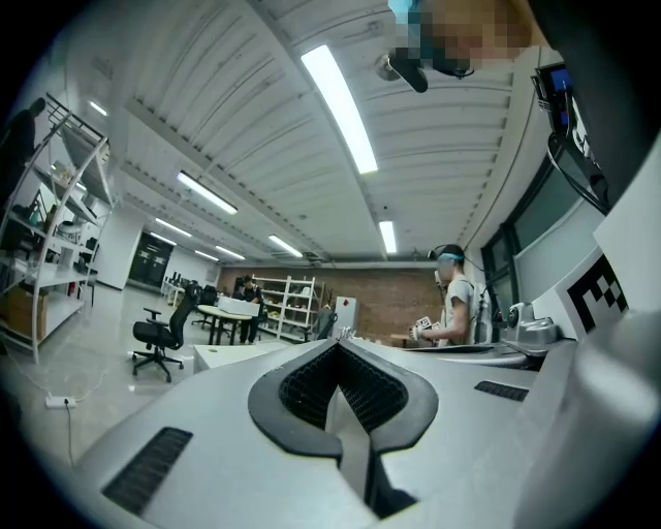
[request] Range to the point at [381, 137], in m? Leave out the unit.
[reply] 1.380
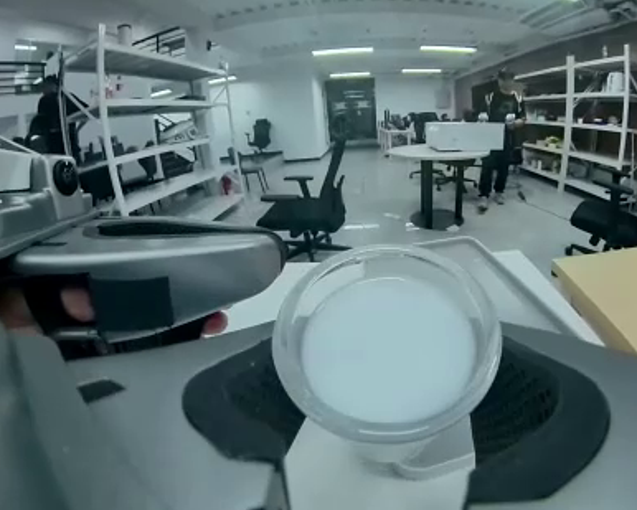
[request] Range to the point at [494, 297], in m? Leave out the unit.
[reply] 0.339
